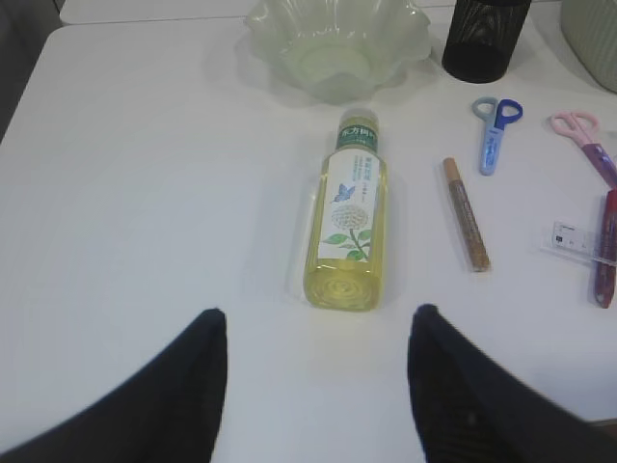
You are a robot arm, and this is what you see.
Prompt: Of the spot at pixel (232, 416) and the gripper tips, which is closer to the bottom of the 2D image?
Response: the spot at pixel (232, 416)

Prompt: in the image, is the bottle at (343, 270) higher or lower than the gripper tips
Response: higher

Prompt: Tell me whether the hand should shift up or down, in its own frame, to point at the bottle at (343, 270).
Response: down

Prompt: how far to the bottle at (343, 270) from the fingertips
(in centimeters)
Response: approx. 22.2 cm

